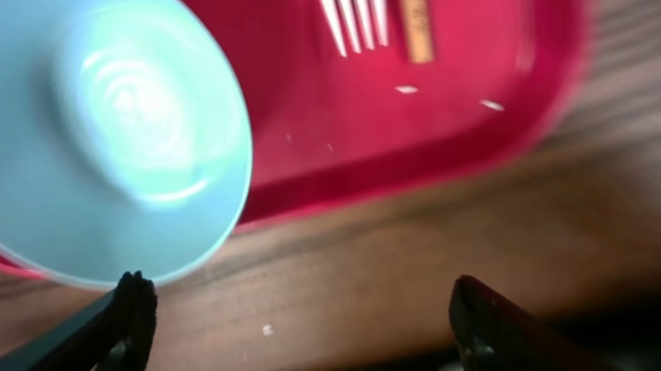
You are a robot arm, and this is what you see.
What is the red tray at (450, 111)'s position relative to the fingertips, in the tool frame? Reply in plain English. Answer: 6.3 centimetres right, 2.5 centimetres up and 7.9 centimetres forward to reach the red tray at (450, 111).
